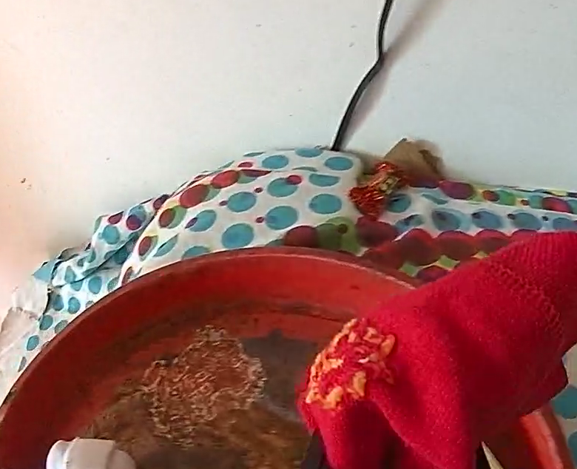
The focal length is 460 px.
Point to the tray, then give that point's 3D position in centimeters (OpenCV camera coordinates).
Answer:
(191, 450), at (-5.9, 11.6, 23.1)

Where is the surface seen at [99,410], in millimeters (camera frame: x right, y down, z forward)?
(-127, 104, 259)

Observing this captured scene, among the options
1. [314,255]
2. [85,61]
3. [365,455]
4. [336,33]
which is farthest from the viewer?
[85,61]

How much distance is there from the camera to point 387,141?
0.389 metres

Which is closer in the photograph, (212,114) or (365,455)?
(365,455)

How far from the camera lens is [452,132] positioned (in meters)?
0.362

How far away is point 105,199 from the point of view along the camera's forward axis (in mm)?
535

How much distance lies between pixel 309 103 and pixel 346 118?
0.035 metres

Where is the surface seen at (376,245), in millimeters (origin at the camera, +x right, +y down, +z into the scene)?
(65, 8, 329)

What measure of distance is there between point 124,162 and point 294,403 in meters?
0.358

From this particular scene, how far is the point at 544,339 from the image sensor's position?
0.082 metres

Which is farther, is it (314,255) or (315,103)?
(315,103)

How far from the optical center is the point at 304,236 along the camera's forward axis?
320 millimetres

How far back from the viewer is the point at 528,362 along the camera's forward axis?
8.0cm

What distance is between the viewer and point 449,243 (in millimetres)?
323

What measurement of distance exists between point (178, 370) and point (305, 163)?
200mm

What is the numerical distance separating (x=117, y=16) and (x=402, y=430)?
0.431 meters

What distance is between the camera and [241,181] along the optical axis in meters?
0.376
